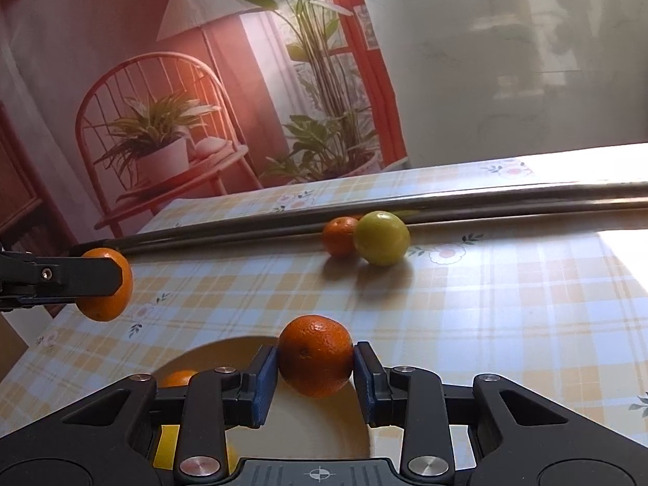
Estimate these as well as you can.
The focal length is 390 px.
Which of the small orange at pixel (x=313, y=347) or the round yellow-green fruit at pixel (x=380, y=237) could a straight wire from the camera reach only using the longer length?
Options: the round yellow-green fruit | the small orange
the round yellow-green fruit
A caption banner slides in from one edge of the photo. From which edge, top or bottom, must it come to cover the round yellow-green fruit at pixel (x=380, y=237) before the small orange at pixel (x=313, y=347)?
Options: bottom | top
top
Pushing a blind up over this picture from the bottom, which disappears first: the round yellow-green fruit at pixel (x=380, y=237) or the small orange at pixel (x=313, y=347)?
Options: the round yellow-green fruit | the small orange
the small orange
In a camera frame with z pointing forward, is the z-offset from the small orange at pixel (x=313, y=347) to the round yellow-green fruit at pixel (x=380, y=237) positive or negative?
Options: negative | positive
positive
